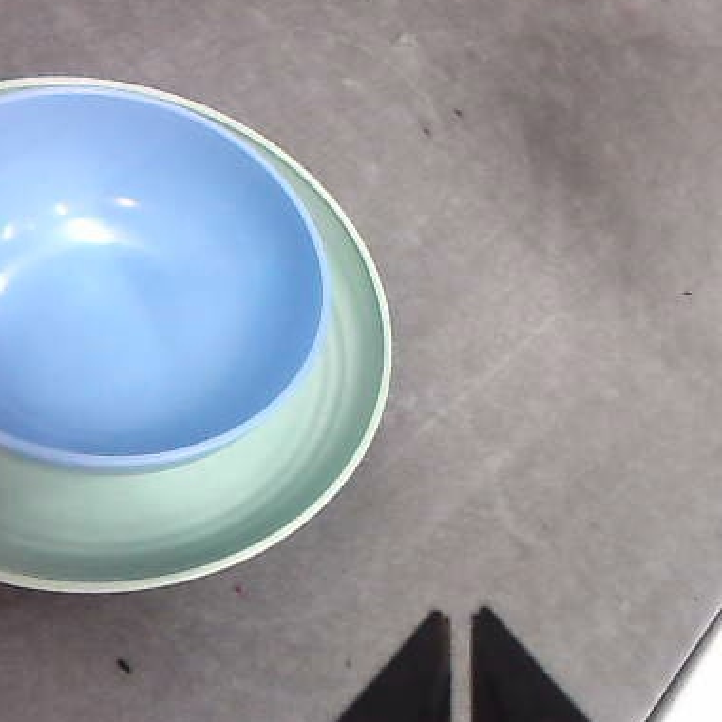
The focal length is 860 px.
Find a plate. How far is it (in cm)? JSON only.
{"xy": [128, 523], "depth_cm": 25.8}
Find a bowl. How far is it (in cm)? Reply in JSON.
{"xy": [90, 265], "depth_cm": 29.7}
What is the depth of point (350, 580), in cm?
32.3
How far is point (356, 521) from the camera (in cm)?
33.2
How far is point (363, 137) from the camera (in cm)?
40.5
